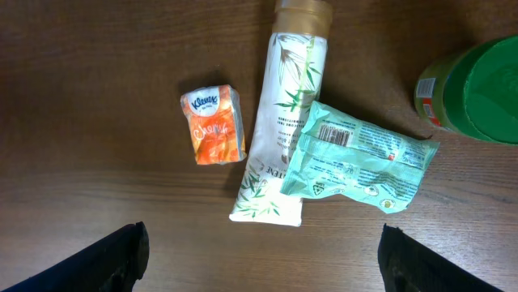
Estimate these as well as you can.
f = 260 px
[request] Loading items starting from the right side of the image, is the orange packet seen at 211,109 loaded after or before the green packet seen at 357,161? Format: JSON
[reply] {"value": "after"}
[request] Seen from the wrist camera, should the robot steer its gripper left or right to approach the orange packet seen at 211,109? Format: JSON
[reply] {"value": "left"}
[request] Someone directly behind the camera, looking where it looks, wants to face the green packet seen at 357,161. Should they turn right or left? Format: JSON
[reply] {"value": "right"}
